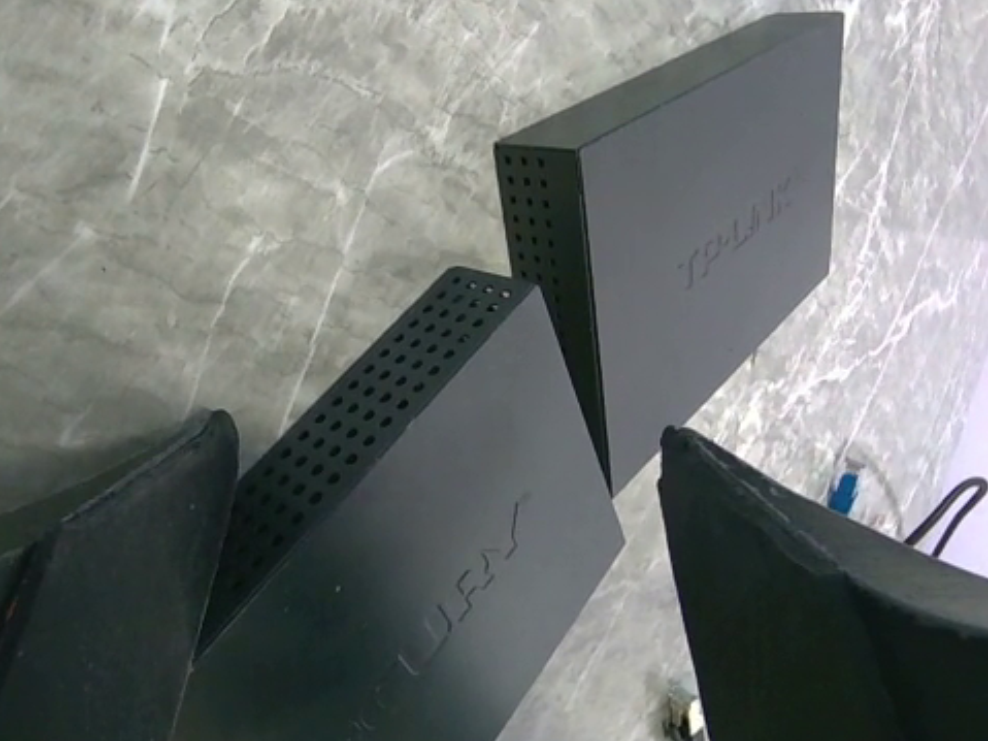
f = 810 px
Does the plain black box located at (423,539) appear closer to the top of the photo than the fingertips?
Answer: No
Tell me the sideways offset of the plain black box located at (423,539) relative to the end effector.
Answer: Left: 0.5 centimetres
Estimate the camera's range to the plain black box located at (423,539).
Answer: 16.3 centimetres
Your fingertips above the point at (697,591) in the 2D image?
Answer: Yes
